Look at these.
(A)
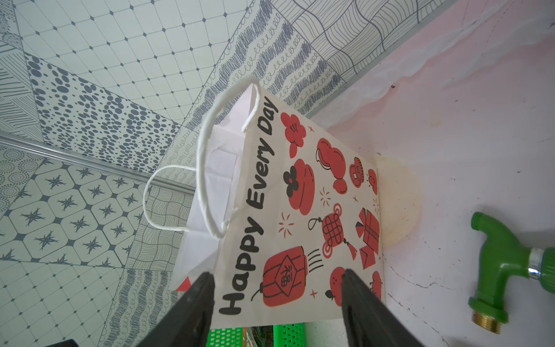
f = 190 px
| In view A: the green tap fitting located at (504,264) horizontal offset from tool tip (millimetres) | right by 227 |
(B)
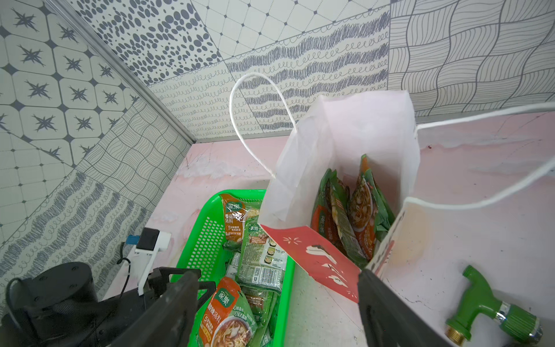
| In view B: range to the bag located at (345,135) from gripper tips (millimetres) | 284 |
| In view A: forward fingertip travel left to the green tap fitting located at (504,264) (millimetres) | 72 |
